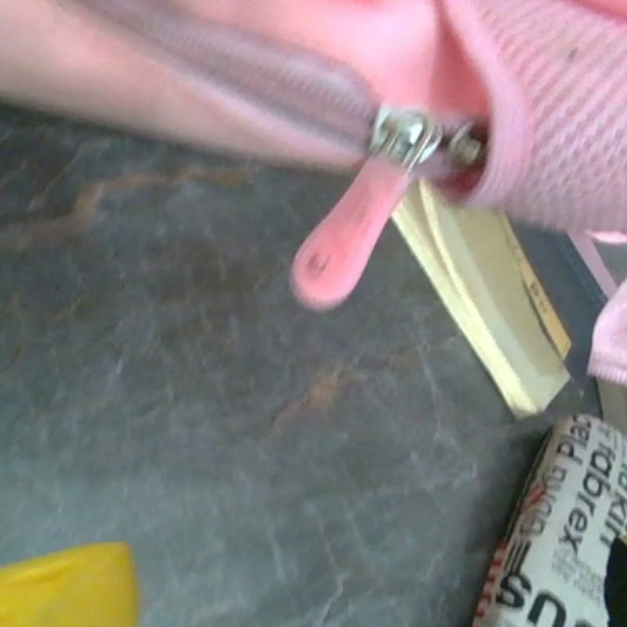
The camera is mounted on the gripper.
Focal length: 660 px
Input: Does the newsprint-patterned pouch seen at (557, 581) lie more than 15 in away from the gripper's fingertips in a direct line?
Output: no
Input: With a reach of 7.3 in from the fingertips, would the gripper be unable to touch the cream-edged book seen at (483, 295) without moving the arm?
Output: yes
